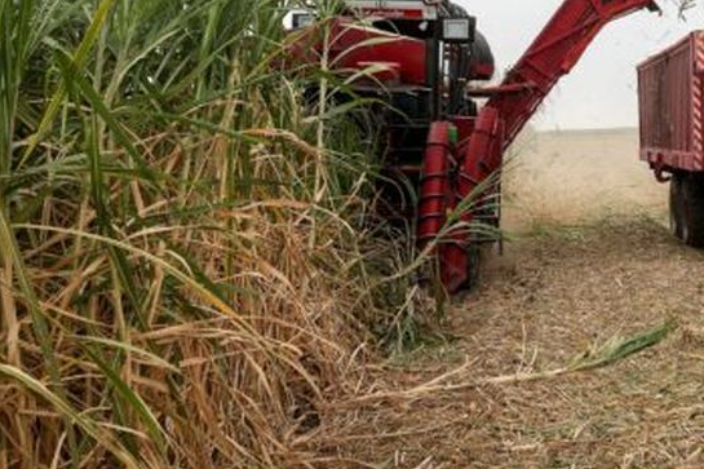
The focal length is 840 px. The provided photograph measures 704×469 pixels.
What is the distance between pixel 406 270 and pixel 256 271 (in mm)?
1301

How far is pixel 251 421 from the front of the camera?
2.73 metres

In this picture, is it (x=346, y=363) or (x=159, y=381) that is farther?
(x=346, y=363)

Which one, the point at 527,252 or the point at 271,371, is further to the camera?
the point at 527,252

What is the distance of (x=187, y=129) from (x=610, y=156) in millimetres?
19951

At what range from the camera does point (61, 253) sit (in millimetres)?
2180

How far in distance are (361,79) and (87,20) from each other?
2698 millimetres

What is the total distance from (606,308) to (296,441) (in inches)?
119

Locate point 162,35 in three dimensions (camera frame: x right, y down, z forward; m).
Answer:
(-0.53, -0.57, 2.42)

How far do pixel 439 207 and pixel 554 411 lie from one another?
2073 millimetres

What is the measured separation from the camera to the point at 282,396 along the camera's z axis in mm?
3169

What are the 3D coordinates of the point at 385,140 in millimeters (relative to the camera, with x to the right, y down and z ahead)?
(225, -618, 5474)

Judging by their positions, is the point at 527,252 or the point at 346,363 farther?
the point at 527,252

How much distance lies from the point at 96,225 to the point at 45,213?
0.18m

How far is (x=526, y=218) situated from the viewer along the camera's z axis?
35.0 ft

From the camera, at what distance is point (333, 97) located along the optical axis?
162 inches

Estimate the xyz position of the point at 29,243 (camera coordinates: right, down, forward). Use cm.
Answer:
(-75, 1, 212)

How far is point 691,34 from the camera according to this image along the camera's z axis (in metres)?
6.98

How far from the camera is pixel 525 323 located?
15.8 feet

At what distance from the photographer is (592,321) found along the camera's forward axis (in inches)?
194

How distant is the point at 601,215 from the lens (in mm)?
11480

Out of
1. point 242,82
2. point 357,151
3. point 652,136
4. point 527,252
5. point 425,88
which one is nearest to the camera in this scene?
point 242,82

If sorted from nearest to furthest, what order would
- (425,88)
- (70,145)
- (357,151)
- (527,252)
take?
(70,145) → (357,151) → (425,88) → (527,252)
